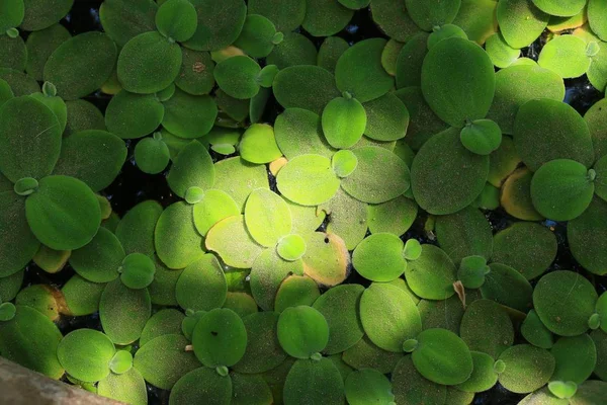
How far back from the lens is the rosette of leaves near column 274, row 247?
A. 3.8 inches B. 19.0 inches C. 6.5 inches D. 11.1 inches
D
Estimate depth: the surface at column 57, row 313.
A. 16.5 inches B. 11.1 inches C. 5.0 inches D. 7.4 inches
B
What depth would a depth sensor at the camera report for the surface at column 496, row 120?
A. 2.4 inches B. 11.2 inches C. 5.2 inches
B
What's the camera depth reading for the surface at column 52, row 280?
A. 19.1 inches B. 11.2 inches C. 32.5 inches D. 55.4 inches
B
